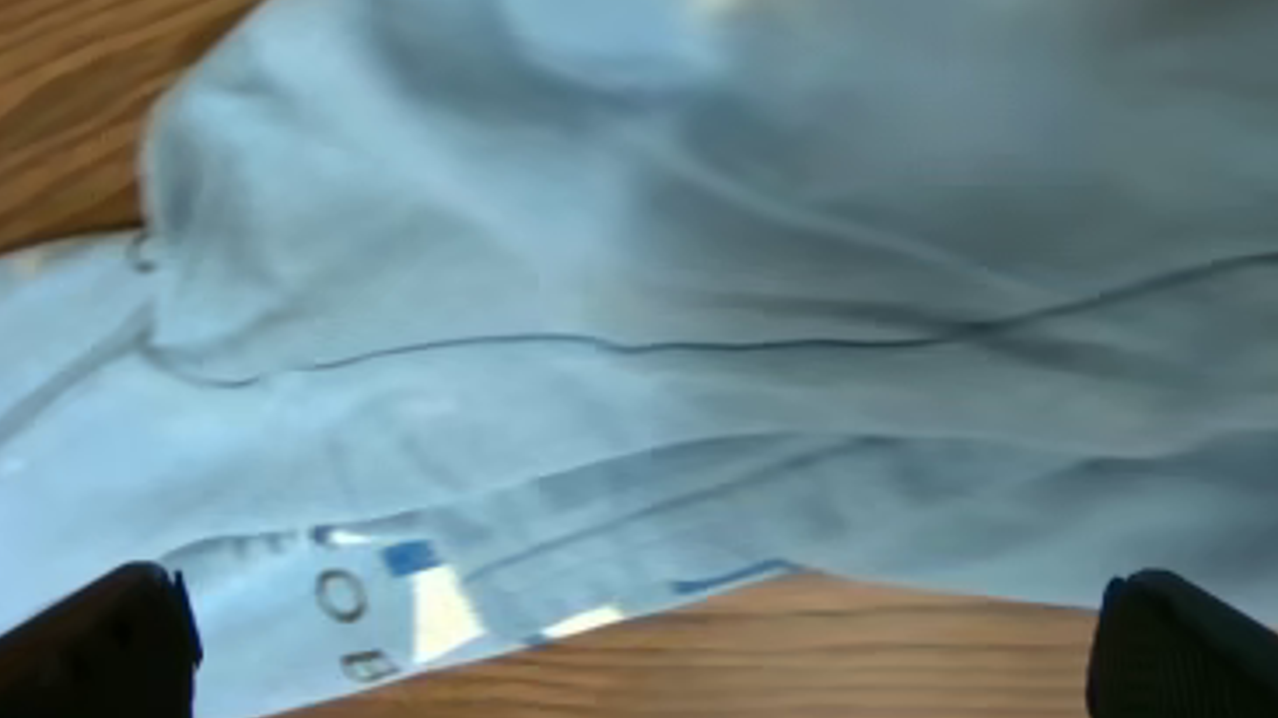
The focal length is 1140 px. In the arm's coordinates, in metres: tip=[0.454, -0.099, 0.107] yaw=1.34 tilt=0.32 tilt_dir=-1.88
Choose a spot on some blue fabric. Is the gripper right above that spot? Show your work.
Blue fabric: pixel (880, 180)
Going straight down, the gripper lands at: (821, 235)
Error right in the picture ≈ 0.008 m
Error up in the picture ≈ 0.010 m
Picture right, in the arm's axes = (cos(yaw), sin(yaw)) = (cos(1.34), sin(1.34)) = (0.229, 0.973)
Picture up, in the arm's axes = (-sin(yaw), cos(yaw)) = (-0.973, 0.229)
Move = error right · picture right + error up · picture up = 0.008 · (0.229, 0.973) + 0.010 · (-0.973, 0.229) = (-0.008, 0.010) m
Goal = tip + move = (0.454, -0.099) + (-0.008, 0.010) = (0.446, -0.089) m
Length of the move = √((-0.008)² + 0.010²) = 0.013 m
Lined up (within 0.02 m)? 0.013 < 0.02, so yes
